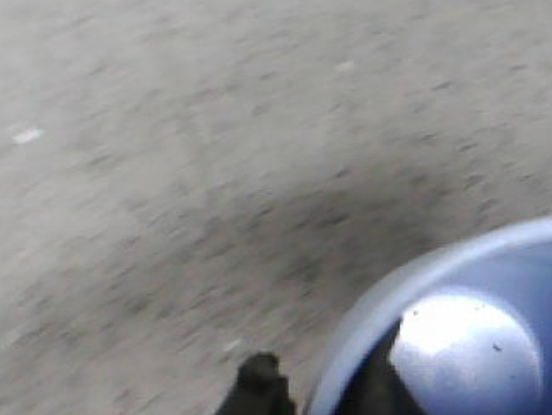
3D distance between point x=527, y=28 and point x=76, y=43 ... 14.1 centimeters
estimated depth of point x=282, y=81 ... 26.1 centimeters
camera range to point x=279, y=291 ... 24.8 centimeters
distance from camera to point x=76, y=43 ... 26.7 centimeters
